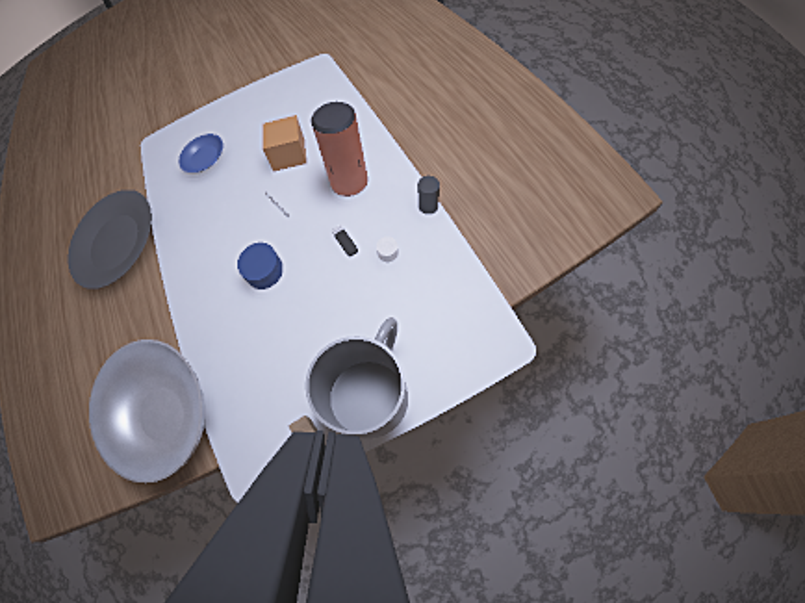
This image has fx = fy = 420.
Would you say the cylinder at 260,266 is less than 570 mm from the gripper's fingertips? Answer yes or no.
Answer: yes
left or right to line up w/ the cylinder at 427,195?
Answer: right
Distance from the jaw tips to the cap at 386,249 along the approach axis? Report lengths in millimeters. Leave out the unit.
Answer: 416
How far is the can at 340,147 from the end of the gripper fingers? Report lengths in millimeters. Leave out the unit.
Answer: 429
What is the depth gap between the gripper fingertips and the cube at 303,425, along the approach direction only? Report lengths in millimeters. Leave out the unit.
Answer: 264
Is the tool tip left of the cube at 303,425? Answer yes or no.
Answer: no
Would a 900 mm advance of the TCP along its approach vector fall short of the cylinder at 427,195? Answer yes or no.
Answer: no
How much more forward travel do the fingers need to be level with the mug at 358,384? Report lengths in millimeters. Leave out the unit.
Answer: 310
